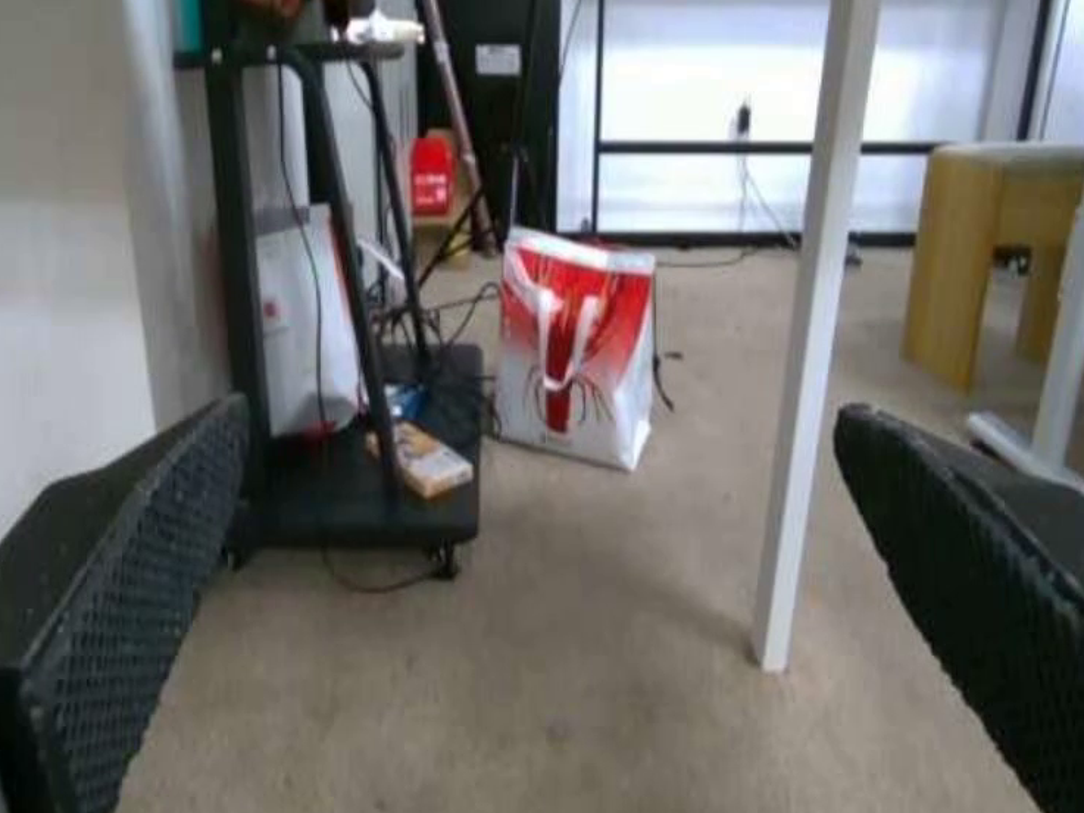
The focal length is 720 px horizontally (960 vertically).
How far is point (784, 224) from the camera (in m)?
2.92
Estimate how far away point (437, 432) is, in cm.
128.1
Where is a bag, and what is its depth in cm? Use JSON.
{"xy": [575, 302], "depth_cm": 131.2}
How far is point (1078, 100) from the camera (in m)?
2.48
